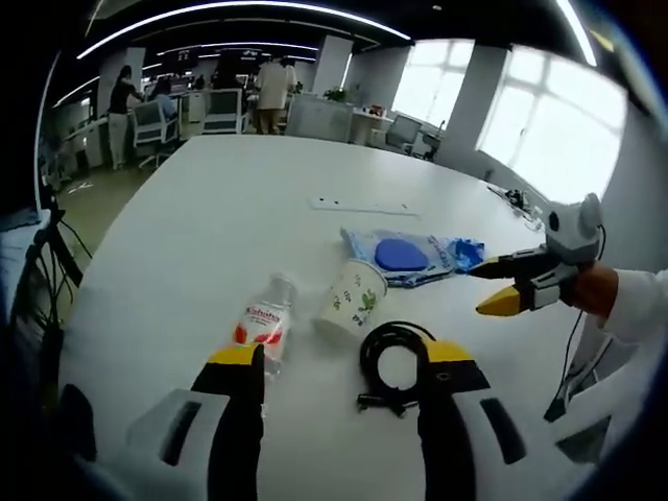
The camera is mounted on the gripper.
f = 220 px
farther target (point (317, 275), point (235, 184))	Point (235, 184)
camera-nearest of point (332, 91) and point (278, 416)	Point (278, 416)
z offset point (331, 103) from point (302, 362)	112.6cm
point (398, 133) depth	273.1cm
